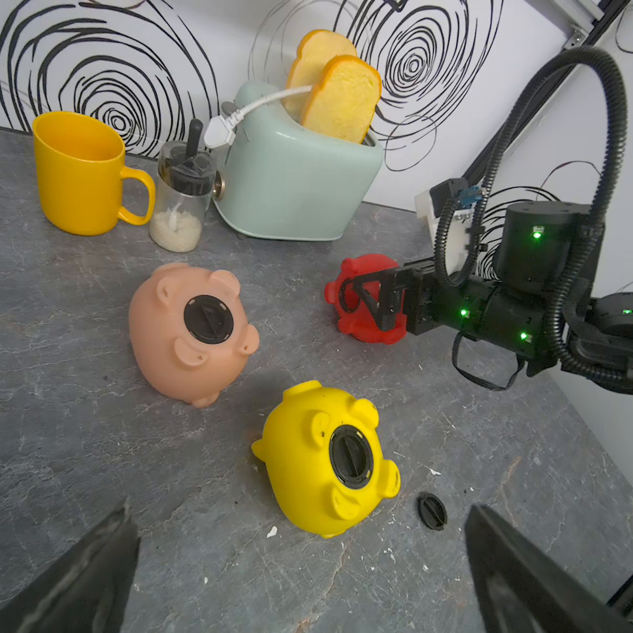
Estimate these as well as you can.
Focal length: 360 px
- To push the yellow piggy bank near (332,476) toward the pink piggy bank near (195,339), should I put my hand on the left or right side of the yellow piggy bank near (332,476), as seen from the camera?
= right
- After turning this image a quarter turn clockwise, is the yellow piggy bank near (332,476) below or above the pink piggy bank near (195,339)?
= below
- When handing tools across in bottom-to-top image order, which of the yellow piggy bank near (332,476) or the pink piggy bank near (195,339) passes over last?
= the pink piggy bank
